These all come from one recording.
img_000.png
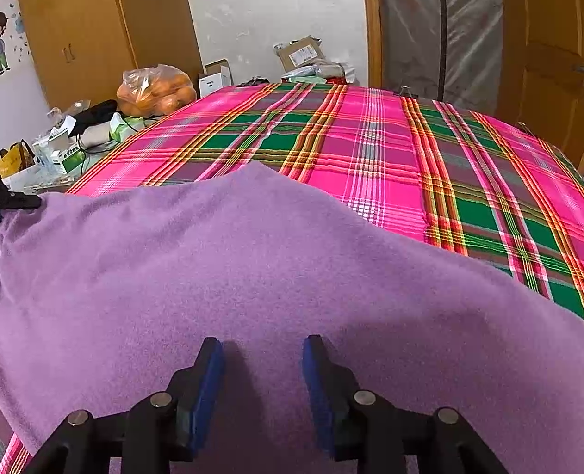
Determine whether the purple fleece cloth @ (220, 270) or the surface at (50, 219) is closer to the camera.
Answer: The purple fleece cloth @ (220, 270).
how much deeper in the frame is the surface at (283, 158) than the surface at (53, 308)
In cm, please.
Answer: 13.1 cm.
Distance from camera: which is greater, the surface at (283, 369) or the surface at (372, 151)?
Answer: The surface at (372, 151).
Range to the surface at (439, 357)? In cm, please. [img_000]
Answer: 11.0 cm.
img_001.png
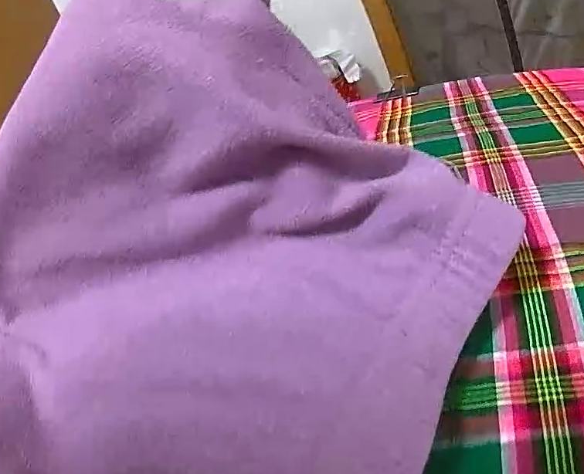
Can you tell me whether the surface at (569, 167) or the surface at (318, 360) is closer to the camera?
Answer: The surface at (318, 360).
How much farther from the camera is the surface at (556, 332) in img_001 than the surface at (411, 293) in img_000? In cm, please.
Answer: 3.0 cm.
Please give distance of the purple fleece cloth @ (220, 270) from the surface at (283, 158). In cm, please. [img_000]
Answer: 15.6 cm.
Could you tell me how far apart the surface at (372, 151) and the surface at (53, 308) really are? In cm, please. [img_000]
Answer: 31.1 cm.
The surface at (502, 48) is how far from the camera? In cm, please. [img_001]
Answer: 156.5 cm.
